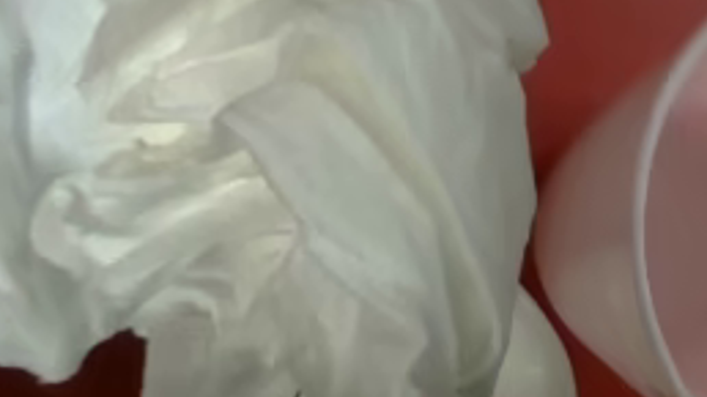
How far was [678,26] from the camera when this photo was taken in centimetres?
20.0

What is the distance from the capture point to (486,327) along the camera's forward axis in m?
0.079

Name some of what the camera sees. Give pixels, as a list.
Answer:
- crumpled white tissue [242,80]

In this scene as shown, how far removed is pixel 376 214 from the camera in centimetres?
7.5

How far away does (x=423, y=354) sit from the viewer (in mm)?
76

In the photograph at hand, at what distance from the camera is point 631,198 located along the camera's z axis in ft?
0.357
